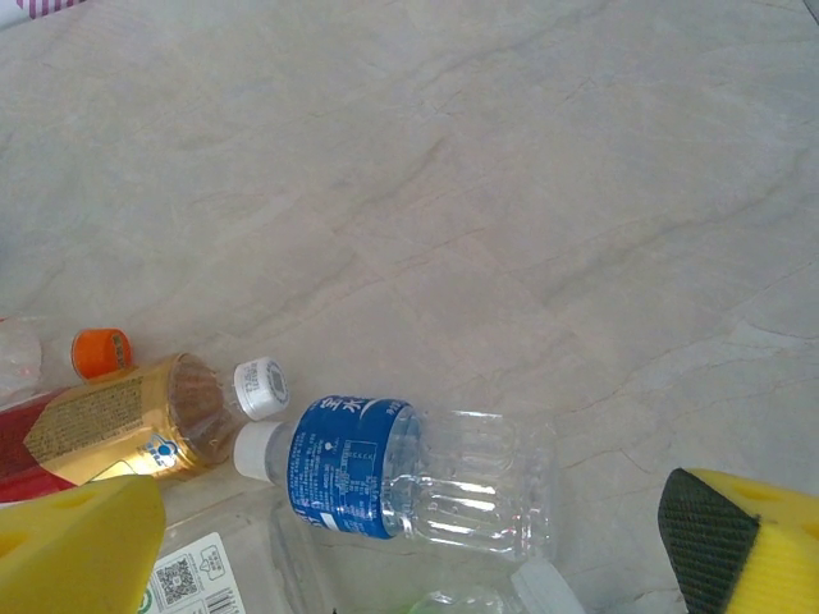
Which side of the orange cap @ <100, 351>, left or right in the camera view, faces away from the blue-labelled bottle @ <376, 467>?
left

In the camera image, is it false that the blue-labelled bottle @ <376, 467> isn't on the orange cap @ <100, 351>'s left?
no

